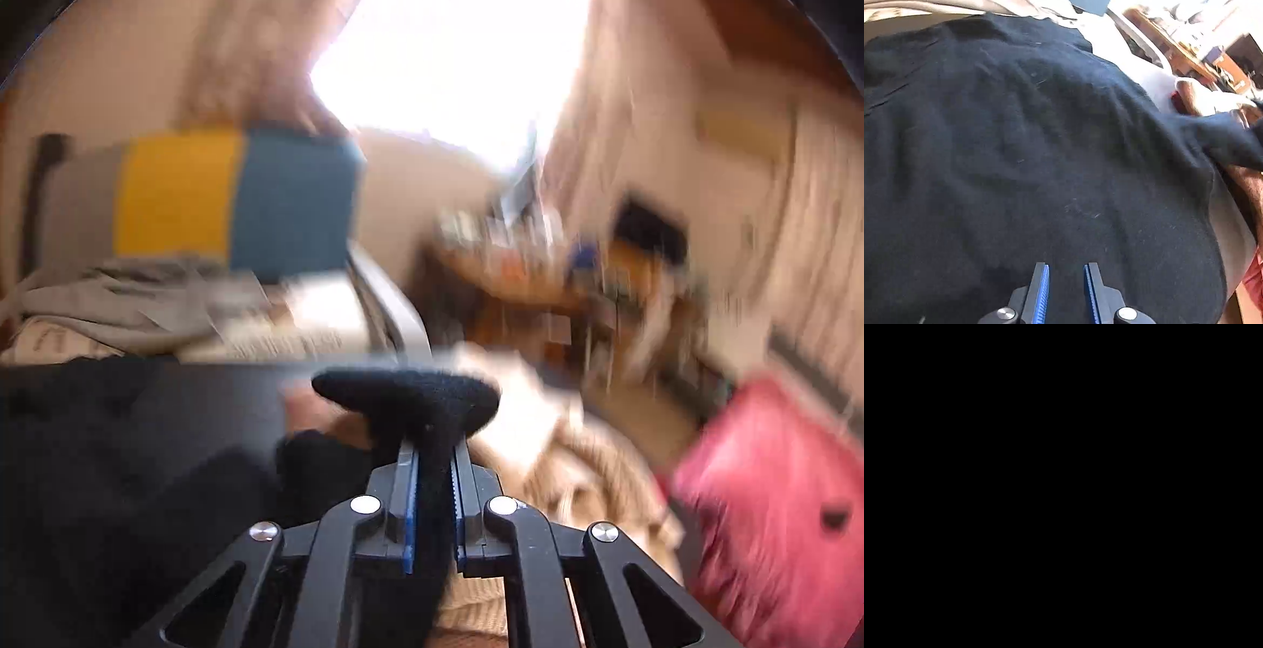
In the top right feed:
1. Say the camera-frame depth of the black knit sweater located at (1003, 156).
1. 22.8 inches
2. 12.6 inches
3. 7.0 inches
3
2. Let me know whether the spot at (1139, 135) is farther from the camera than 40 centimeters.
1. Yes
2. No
2
